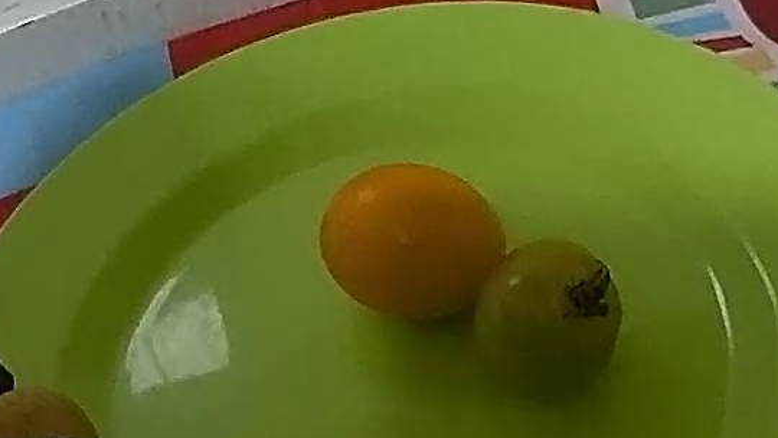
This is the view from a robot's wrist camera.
[request] If a robot mixed up left and right and fetched what it thought was the left one of the small green tomato @ (549, 317) and the orange fruit @ (412, 241) in this image, which would it bring, the small green tomato @ (549, 317) or the orange fruit @ (412, 241)?
[reply] the small green tomato
[request] If the camera were pointing due north, would the orange fruit @ (412, 241) be west or east of the brownish-yellow fruit @ (30, 421)?
[reply] east
[request] If this image were displayed normally, would the small green tomato @ (549, 317) show up on the right or left half?
[reply] right
[request] If the picture were flipped upside down, would the orange fruit @ (412, 241) be above the brownish-yellow fruit @ (30, 421)?
[reply] no
